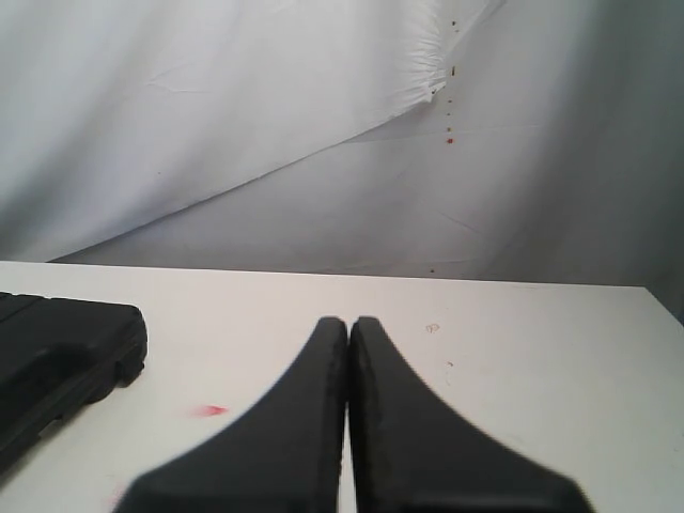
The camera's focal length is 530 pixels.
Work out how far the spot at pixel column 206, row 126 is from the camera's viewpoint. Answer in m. 0.942 metres
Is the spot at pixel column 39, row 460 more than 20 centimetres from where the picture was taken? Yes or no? Yes
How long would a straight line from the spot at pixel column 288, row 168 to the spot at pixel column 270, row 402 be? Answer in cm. 89.9 centimetres
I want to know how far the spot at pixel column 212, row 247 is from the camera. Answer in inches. 40.7 inches
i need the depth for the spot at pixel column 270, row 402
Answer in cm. 7.9 centimetres
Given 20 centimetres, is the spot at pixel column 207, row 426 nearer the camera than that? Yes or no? No
